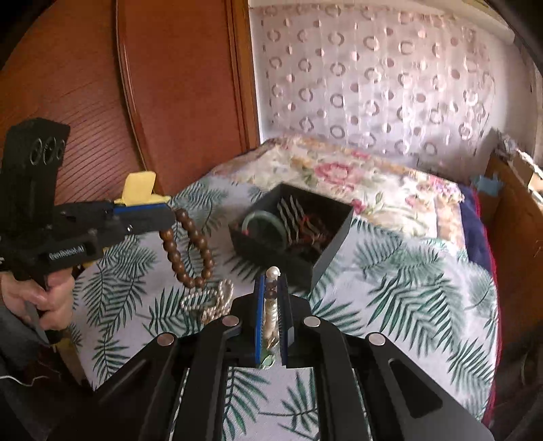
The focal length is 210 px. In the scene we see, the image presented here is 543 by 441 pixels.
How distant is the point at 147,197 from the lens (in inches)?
24.37

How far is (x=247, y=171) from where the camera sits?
100.9 cm

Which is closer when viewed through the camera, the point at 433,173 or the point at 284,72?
the point at 433,173

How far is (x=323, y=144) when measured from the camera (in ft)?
4.304

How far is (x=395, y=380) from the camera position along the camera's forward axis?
44 millimetres

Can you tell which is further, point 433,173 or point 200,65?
point 433,173

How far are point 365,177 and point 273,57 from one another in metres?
1.652

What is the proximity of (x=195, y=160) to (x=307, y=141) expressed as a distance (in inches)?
29.67

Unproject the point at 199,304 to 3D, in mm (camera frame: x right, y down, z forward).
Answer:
(-92, 98, 248)

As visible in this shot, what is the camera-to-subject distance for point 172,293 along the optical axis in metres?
0.261

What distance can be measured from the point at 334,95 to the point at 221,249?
1929mm

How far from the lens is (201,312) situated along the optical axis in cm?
23.6

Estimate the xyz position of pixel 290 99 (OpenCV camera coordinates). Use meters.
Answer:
(0.204, -1.324, 1.848)

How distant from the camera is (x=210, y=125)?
3.436 ft

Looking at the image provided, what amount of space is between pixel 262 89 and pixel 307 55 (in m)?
0.654

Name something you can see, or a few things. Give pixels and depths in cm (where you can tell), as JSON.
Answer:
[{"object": "black open box", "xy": [299, 257]}, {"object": "wooden wardrobe", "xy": [163, 84], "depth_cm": 69.6}, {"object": "green bangle", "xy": [268, 230]}, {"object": "bedspread", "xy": [210, 302], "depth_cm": 25.0}, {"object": "brown wooden bead bracelet", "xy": [190, 251]}, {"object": "pearl necklace", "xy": [272, 315]}]

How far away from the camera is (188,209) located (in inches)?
16.09
